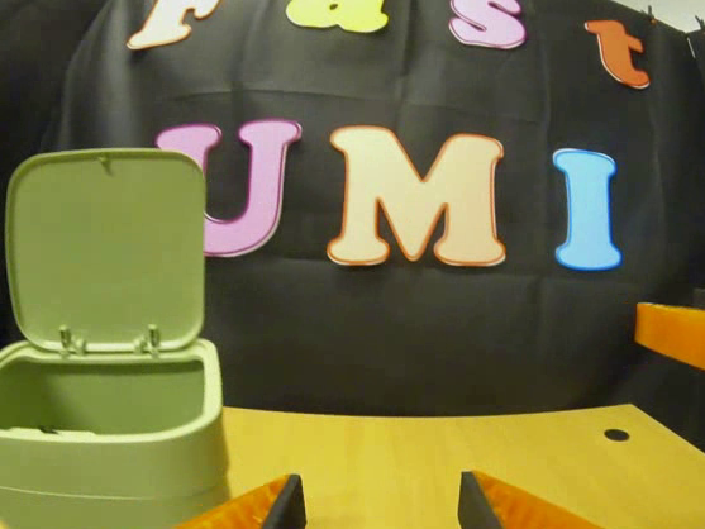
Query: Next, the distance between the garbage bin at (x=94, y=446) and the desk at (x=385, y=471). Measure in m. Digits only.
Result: 0.430
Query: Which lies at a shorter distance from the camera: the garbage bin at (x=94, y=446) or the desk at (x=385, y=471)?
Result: garbage bin
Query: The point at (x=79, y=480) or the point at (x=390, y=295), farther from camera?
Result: point at (x=390, y=295)
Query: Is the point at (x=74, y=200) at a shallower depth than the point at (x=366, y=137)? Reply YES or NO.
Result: YES
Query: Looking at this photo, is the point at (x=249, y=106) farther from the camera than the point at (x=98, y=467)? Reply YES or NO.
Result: YES
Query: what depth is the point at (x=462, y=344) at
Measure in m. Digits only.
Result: 0.749
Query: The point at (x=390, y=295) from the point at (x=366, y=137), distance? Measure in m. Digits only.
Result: 0.342
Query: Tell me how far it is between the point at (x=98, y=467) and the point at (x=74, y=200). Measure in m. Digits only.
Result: 0.250
